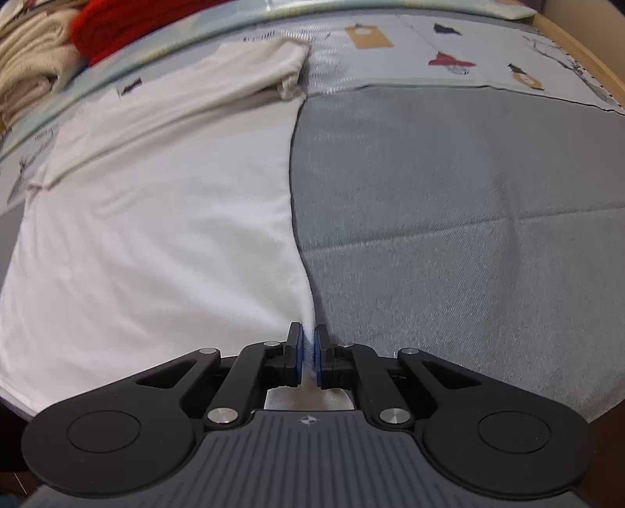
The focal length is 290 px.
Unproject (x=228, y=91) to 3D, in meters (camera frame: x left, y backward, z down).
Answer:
(0.100, -0.301, -0.208)

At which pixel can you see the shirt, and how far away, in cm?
[156,234], 23.0 cm

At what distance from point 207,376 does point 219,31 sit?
68.1 cm

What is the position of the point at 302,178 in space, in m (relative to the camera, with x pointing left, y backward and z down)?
(0.007, -0.238, -0.070)

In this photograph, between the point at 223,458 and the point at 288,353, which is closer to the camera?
the point at 223,458

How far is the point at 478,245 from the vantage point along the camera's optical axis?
191 millimetres

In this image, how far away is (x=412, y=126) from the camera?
0.254m

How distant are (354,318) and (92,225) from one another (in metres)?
0.285

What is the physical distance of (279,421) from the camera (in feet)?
0.181

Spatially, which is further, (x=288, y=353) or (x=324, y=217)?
(x=324, y=217)

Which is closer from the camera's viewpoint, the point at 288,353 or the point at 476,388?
the point at 476,388

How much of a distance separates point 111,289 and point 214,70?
350mm

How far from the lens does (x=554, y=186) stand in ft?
0.671

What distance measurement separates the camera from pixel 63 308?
21.3 centimetres

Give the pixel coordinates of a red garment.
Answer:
(129, 27)

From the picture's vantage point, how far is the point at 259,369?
80 millimetres

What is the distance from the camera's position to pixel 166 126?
12.05 inches

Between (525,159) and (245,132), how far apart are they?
289 millimetres

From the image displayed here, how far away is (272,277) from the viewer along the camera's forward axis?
0.644ft
